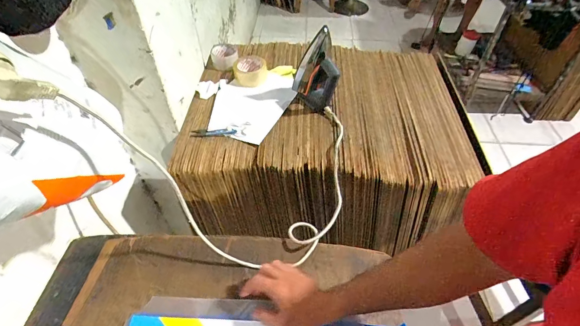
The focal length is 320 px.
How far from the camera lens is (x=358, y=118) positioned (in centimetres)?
89.1

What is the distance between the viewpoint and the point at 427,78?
1.043m

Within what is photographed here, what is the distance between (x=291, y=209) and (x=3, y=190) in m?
0.676

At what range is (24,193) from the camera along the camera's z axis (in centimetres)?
33.9

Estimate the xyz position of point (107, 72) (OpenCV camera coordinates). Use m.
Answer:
(-0.404, -0.200, 0.705)

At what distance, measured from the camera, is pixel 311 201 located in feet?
2.808

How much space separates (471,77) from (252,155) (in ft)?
5.678

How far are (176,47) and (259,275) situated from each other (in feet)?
1.956

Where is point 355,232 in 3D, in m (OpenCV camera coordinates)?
(0.197, 0.210, 0.962)

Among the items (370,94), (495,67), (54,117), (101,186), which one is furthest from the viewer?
(495,67)

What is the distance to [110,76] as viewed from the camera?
714 mm

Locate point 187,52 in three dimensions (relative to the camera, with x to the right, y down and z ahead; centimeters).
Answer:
(-28.1, -30.3, 87.3)

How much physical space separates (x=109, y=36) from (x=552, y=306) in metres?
0.782

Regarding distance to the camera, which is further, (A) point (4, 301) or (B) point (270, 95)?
(B) point (270, 95)

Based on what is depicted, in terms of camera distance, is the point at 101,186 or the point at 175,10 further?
the point at 175,10

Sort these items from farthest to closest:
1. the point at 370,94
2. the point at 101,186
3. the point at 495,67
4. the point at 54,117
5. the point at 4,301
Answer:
the point at 495,67
the point at 370,94
the point at 54,117
the point at 4,301
the point at 101,186

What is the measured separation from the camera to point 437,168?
78.4 cm

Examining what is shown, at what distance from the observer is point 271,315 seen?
19.91 inches

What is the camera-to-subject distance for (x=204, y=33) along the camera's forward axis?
1.598 metres

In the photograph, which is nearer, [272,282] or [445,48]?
[272,282]

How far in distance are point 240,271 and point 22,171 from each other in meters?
0.408

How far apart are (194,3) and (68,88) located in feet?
2.949

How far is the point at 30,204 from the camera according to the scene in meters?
0.353
